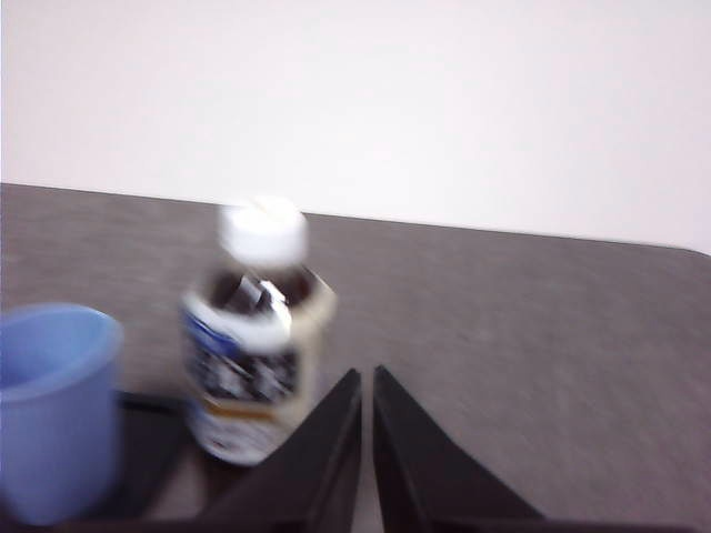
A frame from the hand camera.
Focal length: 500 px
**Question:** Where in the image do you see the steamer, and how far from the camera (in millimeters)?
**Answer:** I can't find the steamer in this picture.

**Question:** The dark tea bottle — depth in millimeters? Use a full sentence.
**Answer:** The range from the camera to the dark tea bottle is 193 mm.

